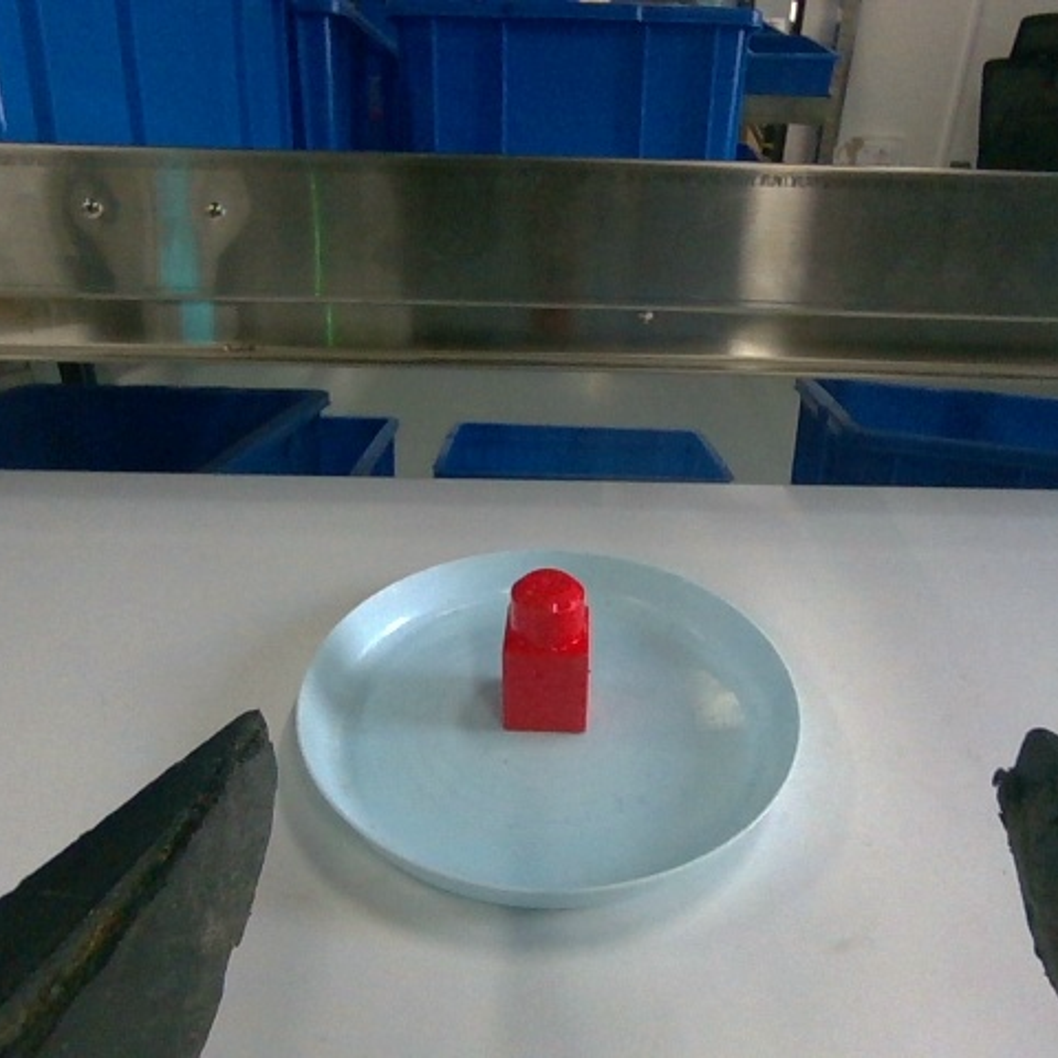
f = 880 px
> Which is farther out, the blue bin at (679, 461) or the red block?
the blue bin
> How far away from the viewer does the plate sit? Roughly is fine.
roughly 0.30 m
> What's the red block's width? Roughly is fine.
roughly 0.03 m
